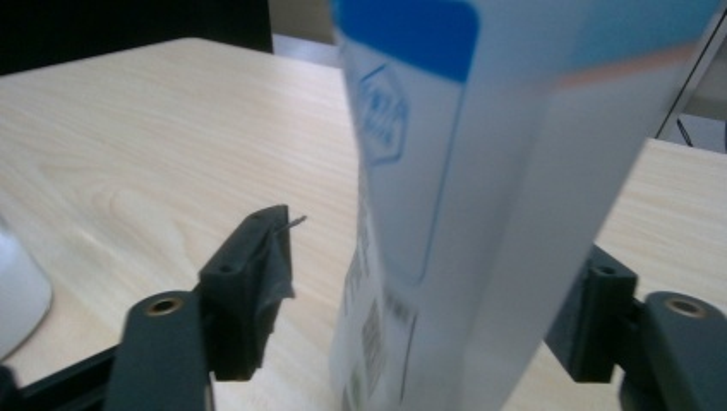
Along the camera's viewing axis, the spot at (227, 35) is 1.14 m out.
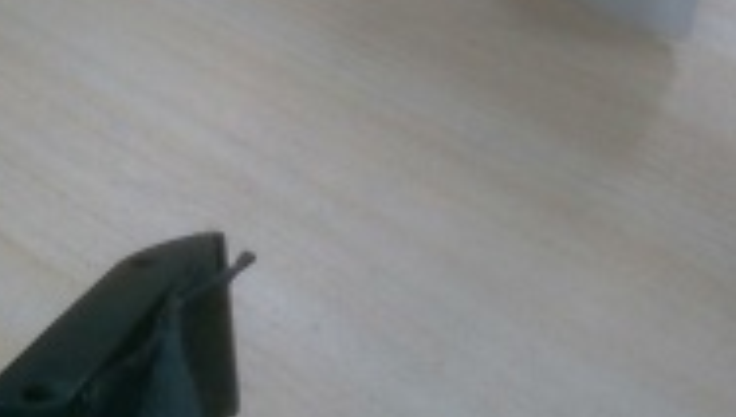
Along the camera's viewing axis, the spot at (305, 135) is 0.18 m out.
